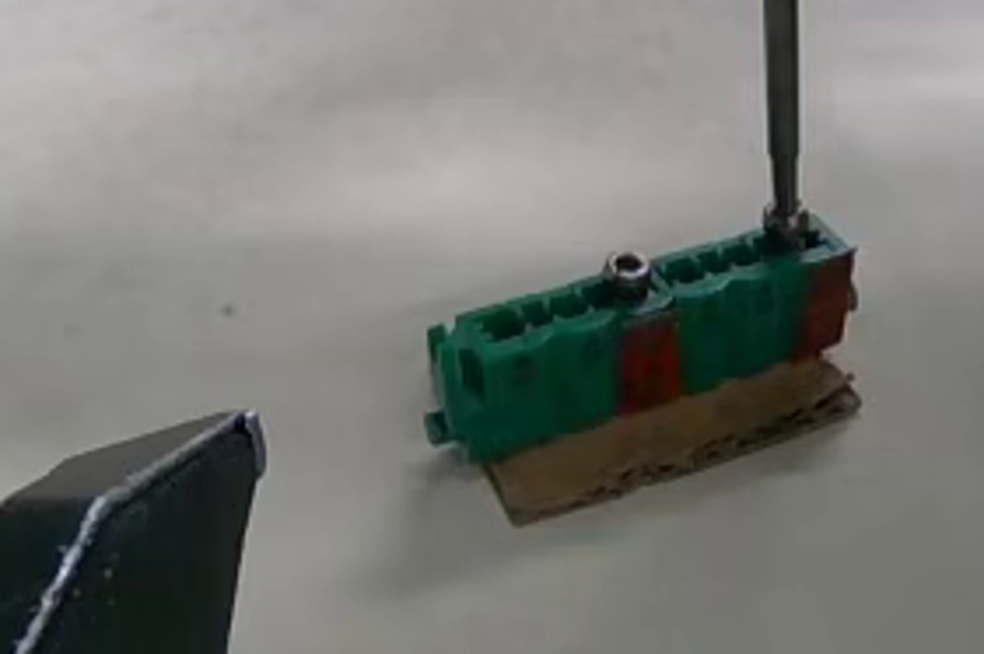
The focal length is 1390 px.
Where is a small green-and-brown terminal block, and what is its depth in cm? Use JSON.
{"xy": [534, 368], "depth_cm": 14.1}
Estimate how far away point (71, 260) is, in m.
0.17
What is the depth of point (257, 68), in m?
0.20
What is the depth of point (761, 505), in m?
0.14
